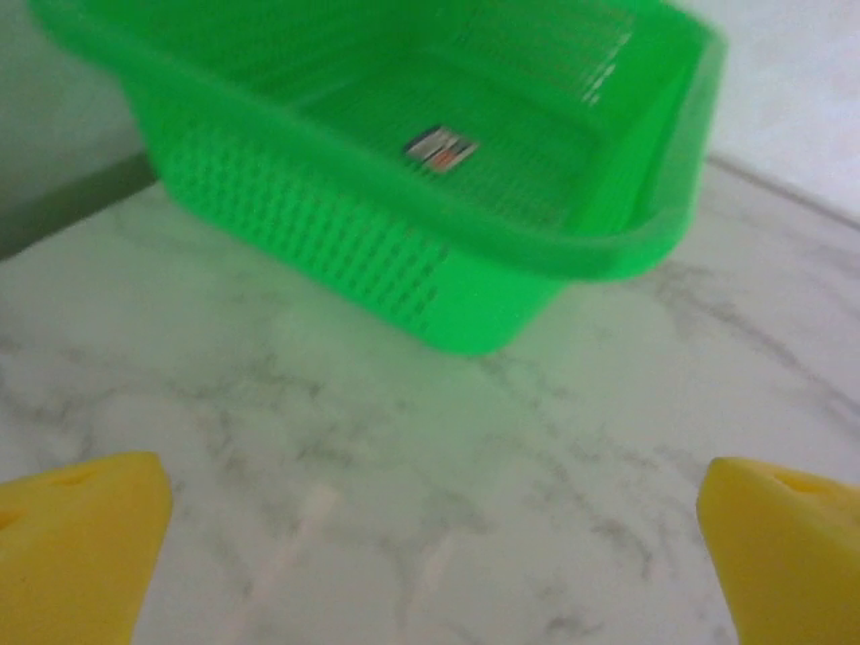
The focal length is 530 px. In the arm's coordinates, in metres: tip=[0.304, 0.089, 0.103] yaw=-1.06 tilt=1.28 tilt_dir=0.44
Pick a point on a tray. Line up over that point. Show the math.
Tray: at (336, 229)
Spot straight below the gripper: (359, 618)
Error right in the image ~ -0.029 m
Error up in the image ~ 0.122 m
Image right, in the arm's axes = (cos(yaw), sin(yaw)) = (cos(-1.06), sin(-1.06)) = (0.489, -0.872)
Image up, in the arm's axes = (-sin(yaw), cos(yaw)) = (0.872, 0.489)
Move = error right * image right + error up * image up = -0.029 * (0.489, -0.872) + 0.122 * (0.872, 0.489) = (0.092, 0.085) m
Goal = tip + move = (0.304, 0.089) + (0.092, 0.085) = (0.396, 0.174) m
Distance to move = sqrt(0.092**2 + 0.085**2) = 0.125 m
Lined up before moving (within 0.02 m)? 0.125 >= 0.02, so no
